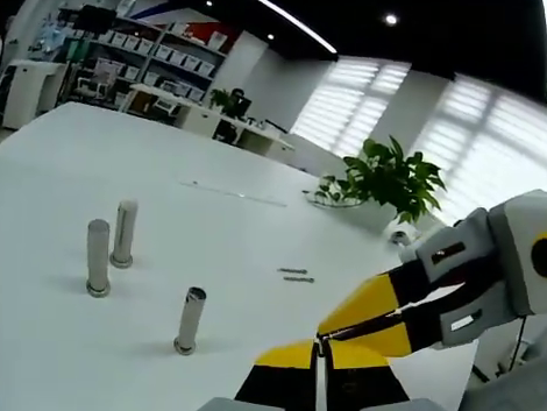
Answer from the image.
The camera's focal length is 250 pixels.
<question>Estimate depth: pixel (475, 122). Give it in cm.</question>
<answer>Depth: 189.7 cm.</answer>
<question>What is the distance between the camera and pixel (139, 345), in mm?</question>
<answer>Estimated at 149 mm.</answer>
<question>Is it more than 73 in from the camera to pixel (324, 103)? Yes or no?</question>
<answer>Yes</answer>
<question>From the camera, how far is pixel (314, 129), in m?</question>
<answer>Roughly 4.007 m from the viewpoint.</answer>
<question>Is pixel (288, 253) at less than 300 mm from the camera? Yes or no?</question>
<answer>No</answer>
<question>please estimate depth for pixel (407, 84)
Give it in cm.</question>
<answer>Estimated at 266.0 cm.</answer>
